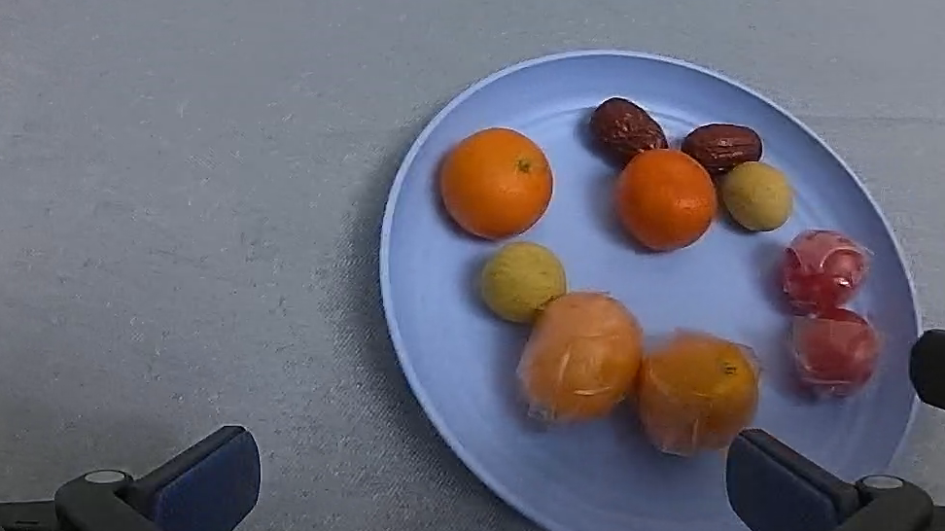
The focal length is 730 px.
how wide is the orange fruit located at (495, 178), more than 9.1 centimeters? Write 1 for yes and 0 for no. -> 0
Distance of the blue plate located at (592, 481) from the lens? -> 21.5 centimeters
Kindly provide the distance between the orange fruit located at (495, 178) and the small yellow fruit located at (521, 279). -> 3.5 centimeters
